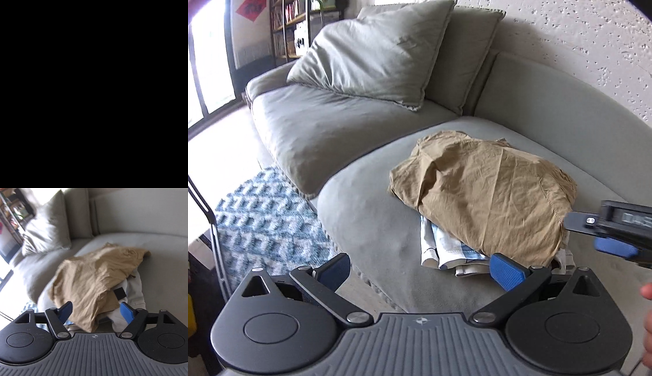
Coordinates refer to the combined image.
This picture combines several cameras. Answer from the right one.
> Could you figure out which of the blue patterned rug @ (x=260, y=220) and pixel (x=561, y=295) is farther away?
blue patterned rug @ (x=260, y=220)
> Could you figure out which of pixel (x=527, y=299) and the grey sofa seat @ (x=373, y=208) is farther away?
grey sofa seat @ (x=373, y=208)
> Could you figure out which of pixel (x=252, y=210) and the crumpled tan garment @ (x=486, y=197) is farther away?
pixel (x=252, y=210)
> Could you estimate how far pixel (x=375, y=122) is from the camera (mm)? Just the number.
655
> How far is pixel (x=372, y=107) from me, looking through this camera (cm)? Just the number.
72.0
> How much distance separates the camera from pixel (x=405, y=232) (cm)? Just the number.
32.9
